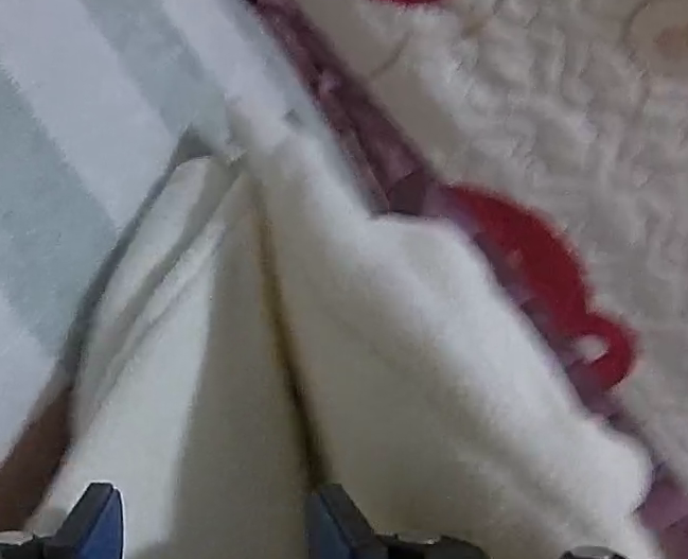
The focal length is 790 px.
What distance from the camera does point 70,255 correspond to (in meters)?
0.247

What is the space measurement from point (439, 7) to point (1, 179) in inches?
12.68

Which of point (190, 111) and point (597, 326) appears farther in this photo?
point (597, 326)

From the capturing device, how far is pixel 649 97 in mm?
474

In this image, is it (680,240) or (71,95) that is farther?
(680,240)

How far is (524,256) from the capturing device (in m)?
0.536

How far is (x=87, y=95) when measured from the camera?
11.28 inches

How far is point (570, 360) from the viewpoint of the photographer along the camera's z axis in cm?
56.6

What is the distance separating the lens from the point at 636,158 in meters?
0.493

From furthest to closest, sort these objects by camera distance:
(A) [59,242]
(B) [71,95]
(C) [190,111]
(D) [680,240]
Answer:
(D) [680,240] → (C) [190,111] → (B) [71,95] → (A) [59,242]

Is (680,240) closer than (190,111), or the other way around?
(190,111)

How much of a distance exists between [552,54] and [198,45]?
22.3cm

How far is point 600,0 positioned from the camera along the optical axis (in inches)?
17.77

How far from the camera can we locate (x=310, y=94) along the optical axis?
493 millimetres

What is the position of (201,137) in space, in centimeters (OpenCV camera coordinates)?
(-6.3, -6.5, 35.3)

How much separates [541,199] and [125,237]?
32.2 cm

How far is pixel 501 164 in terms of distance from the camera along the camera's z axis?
51.0cm

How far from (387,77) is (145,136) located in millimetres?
224

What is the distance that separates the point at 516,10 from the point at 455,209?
0.459 ft

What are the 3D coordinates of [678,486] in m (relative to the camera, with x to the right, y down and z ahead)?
(0.280, 0.162, 0.594)

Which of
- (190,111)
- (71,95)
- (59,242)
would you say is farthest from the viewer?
(190,111)

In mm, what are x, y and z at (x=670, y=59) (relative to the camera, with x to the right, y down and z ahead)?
(211, -138, 460)

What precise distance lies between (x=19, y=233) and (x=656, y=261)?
1.418ft
